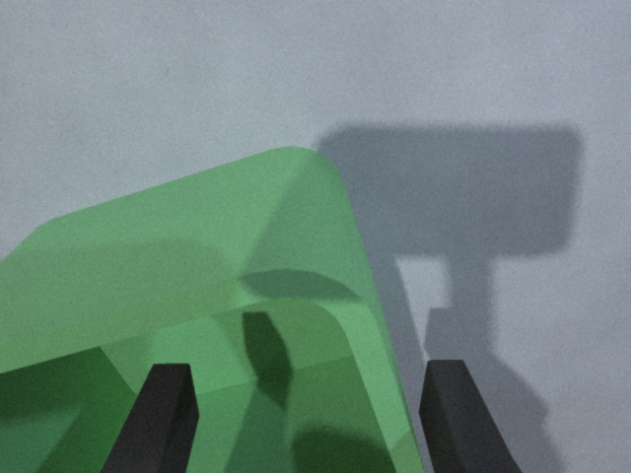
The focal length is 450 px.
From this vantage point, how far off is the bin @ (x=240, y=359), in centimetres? About 19.6 cm.
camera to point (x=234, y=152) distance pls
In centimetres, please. 15.5 cm or so.
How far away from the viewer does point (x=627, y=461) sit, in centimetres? 24.5 cm from the camera.
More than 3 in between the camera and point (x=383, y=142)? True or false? True
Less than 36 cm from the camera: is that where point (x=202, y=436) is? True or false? True
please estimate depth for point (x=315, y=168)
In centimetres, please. That's 14.0 cm.
